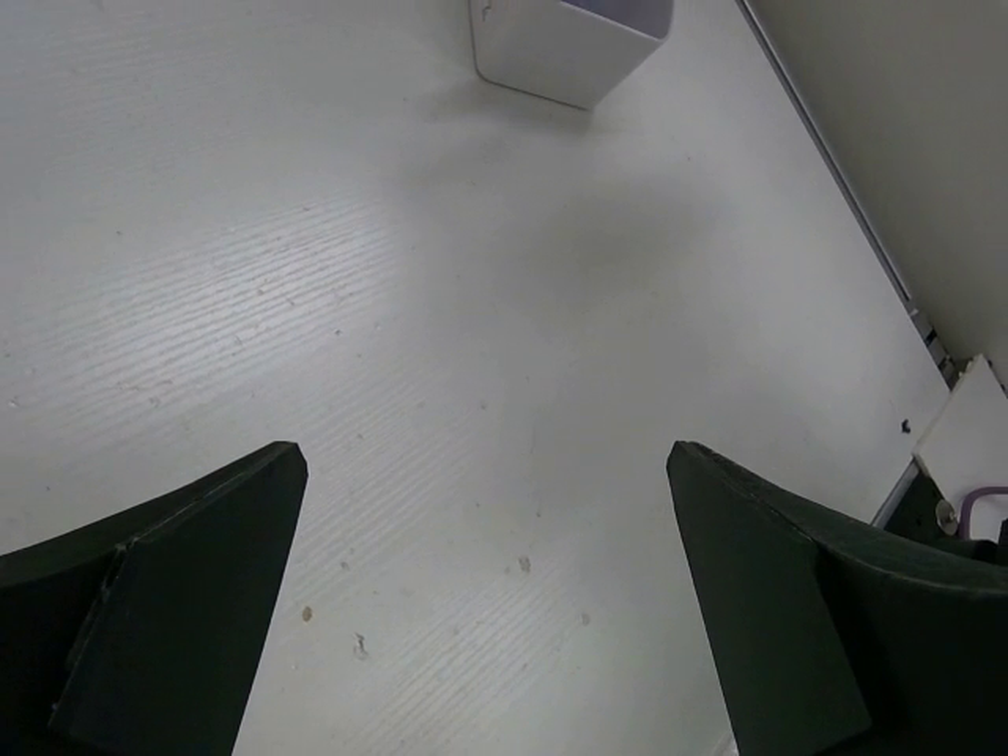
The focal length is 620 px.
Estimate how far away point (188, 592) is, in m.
0.097
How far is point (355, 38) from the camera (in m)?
0.337
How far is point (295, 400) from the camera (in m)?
0.275
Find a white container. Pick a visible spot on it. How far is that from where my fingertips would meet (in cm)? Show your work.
Where the fingertips would meet: at (484, 454), depth ≈ 14.9 cm
White container: at (564, 51), depth ≈ 35.7 cm
Ahead = object depth - fingertip depth = 35.7 - 14.9 = 20.8 cm
Right of the fingertips ≈ 3.9 cm
Down from the fingertips ≈ -21.2 cm
Straight-line distance = √(ahead² + right² + down²) = √(20.8² + 3.9² + (-21.2)²) = 30.0 cm
